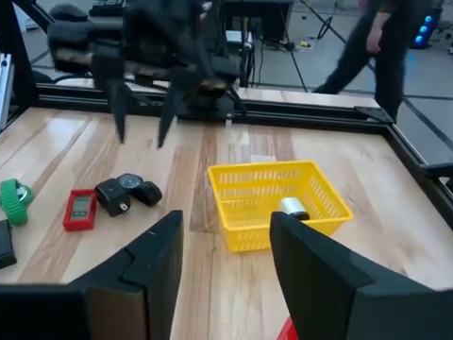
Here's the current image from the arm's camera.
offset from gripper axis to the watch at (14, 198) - left 0.237 metres, down 0.110 metres
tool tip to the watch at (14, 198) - 0.359 metres
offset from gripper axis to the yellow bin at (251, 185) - right 0.066 metres, down 0.117 metres
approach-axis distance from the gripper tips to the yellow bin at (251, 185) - 0.305 metres
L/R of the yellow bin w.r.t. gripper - right
